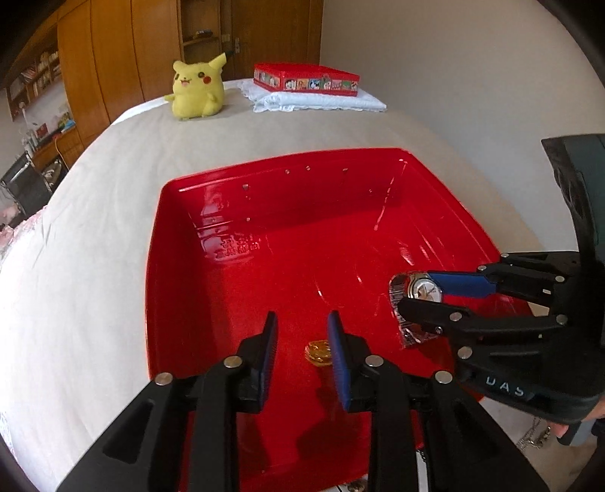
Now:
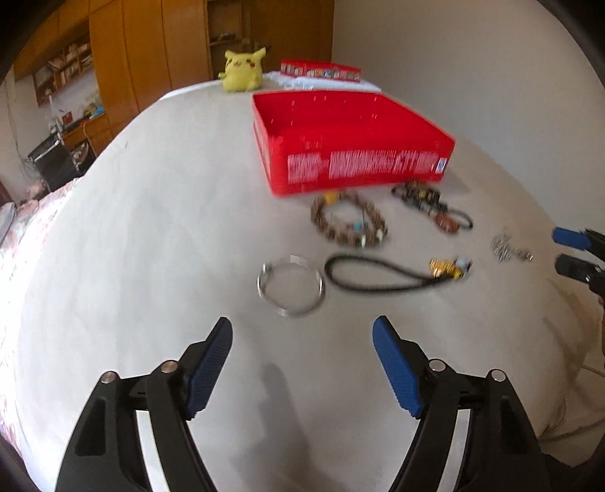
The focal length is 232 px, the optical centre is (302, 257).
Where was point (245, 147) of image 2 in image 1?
hidden
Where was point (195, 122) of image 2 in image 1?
[115, 202]
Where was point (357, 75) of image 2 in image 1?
[354, 84]
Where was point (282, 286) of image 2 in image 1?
out of view
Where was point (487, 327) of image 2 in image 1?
out of view
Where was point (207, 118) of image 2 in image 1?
[130, 190]
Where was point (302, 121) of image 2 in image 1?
[267, 214]
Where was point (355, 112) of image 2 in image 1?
[361, 186]
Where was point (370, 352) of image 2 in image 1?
out of view
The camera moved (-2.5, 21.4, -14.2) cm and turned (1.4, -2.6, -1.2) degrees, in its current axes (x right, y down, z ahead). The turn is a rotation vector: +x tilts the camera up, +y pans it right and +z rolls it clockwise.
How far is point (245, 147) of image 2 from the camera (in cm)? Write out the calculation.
In image 1: hidden, so can't triangulate
Estimated depth: about 31.4 cm
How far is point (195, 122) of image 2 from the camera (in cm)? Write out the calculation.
In image 1: (115, 202)
Lens distortion: too large to triangulate
Estimated depth: about 40.5 cm
